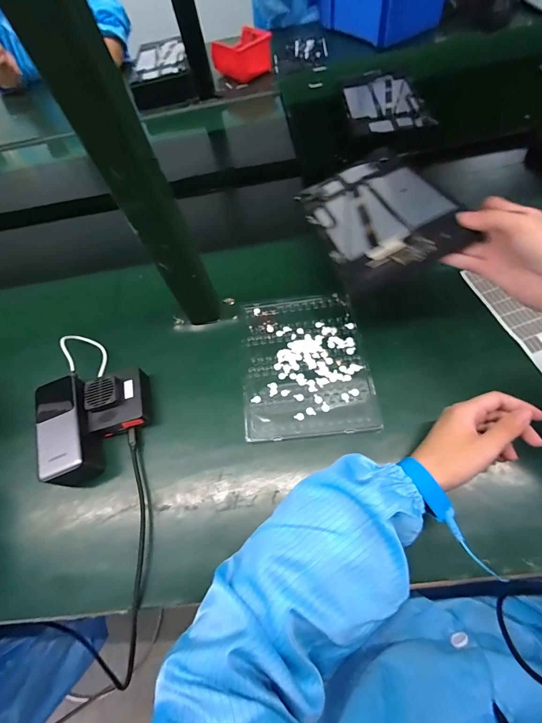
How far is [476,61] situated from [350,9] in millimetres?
356

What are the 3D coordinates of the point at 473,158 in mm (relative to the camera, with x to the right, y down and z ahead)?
(435, -436, 698)

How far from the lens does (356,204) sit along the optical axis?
0.44 metres

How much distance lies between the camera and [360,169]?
0.47 metres

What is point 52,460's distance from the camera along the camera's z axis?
1.234 ft

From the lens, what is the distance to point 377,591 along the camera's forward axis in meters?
0.28

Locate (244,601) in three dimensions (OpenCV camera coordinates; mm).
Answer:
(-23, 205, 279)

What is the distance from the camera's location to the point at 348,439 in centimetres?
39.3

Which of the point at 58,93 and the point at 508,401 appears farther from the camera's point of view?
the point at 508,401

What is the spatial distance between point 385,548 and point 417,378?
231mm

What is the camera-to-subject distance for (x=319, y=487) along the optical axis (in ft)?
1.04

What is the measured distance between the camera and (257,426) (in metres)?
0.41

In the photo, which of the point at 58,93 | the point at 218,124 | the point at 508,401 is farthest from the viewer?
the point at 218,124

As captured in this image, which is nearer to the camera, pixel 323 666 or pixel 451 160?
pixel 323 666

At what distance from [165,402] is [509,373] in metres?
0.46

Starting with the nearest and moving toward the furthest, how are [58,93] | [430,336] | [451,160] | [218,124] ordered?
1. [58,93]
2. [430,336]
3. [451,160]
4. [218,124]

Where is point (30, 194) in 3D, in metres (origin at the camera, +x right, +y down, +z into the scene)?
(-0.895, -0.623, 1.213)

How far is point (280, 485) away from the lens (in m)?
0.38

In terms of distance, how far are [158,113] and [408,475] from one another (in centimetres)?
105.2

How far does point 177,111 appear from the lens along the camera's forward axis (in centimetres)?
87.2

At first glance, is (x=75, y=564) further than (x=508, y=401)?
Yes

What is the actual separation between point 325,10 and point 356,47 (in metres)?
0.18
